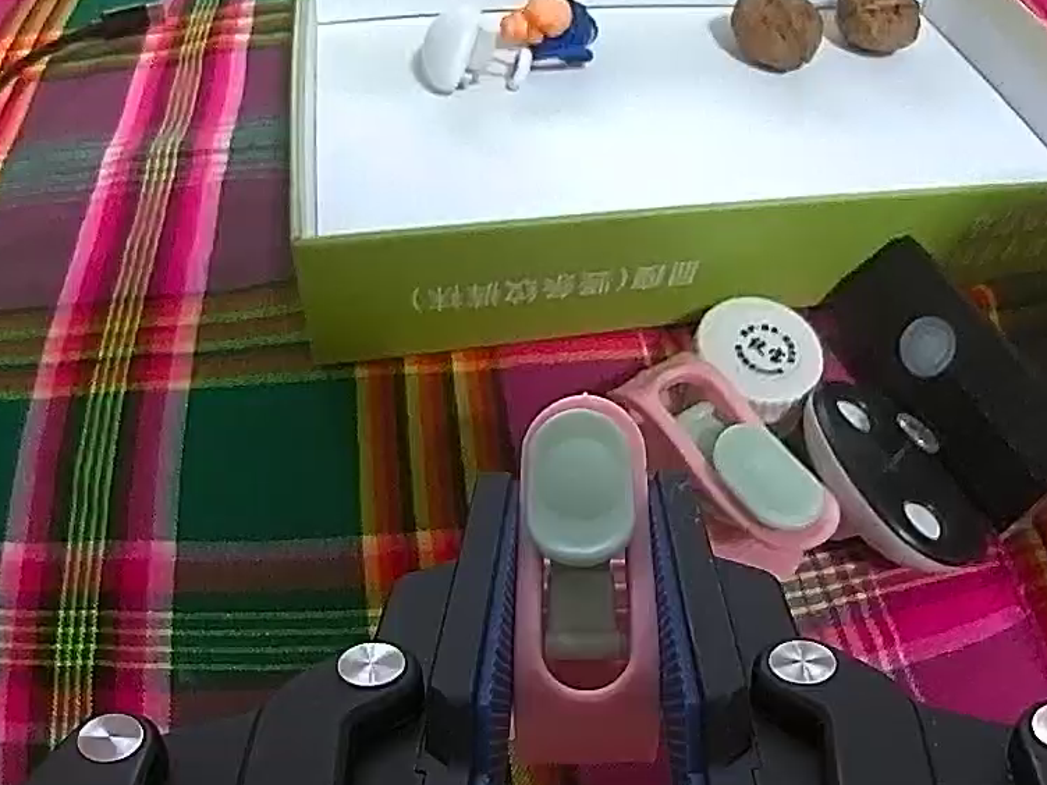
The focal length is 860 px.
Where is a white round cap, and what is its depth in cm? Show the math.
Position in the image: (759, 358)
Endpoints: (719, 303), (806, 395)
Apparent size = √((806 − 719)² + (395 − 303)²) = 127 px
True size ≈ 2.6 cm
Distance = focal length × true size ÷ apparent size = 860 × 2.6 ÷ 127 = 17.6 cm
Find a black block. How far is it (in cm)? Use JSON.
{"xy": [958, 379], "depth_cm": 16.5}
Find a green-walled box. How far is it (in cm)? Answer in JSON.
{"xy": [582, 295], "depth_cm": 17.6}
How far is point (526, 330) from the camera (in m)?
0.180
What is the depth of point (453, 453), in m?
0.166
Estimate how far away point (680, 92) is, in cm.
25.8
